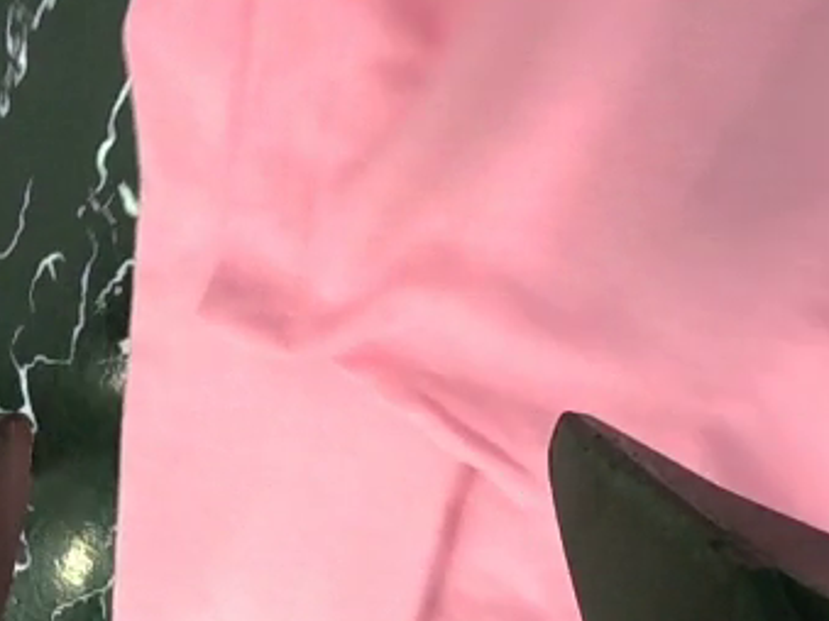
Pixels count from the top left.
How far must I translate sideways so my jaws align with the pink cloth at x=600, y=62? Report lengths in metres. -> Right: 0.064 m.
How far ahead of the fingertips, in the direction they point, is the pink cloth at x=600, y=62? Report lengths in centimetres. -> 8.4 cm.
